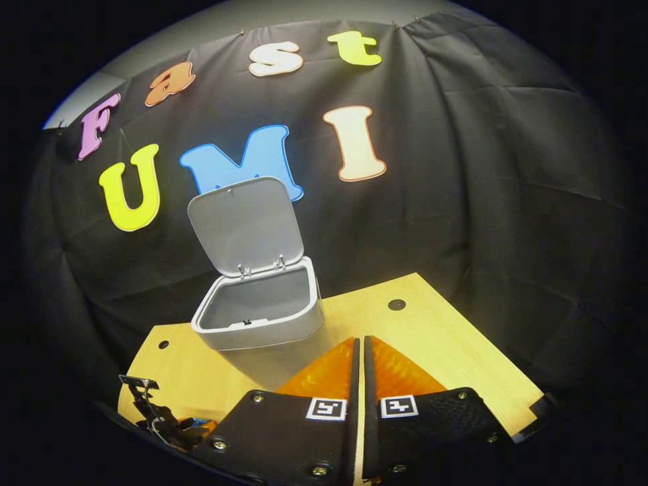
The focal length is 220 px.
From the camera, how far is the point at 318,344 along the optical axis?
0.991 ft

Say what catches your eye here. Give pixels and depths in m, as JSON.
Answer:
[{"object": "bench", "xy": [446, 351], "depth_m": 0.401}, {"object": "bin", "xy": [257, 314], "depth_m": 0.467}]

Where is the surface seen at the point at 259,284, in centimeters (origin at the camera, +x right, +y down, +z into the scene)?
(-13.9, 9.7, 43.9)

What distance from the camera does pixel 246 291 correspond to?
1.437 feet

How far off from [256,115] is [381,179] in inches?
20.08

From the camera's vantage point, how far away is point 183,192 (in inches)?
23.52

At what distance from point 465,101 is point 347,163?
1.858 ft

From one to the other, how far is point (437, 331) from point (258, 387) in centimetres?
49.9

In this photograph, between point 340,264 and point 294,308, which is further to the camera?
point 340,264

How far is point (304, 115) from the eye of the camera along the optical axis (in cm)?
60.7

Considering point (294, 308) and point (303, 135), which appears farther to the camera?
point (303, 135)

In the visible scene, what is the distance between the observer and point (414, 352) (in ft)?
1.42

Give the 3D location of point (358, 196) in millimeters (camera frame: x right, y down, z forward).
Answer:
(114, -181, 724)

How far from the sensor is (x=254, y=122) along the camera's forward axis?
582 millimetres

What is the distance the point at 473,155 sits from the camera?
602mm

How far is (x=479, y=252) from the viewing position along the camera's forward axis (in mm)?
689

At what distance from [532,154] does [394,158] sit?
0.51 meters
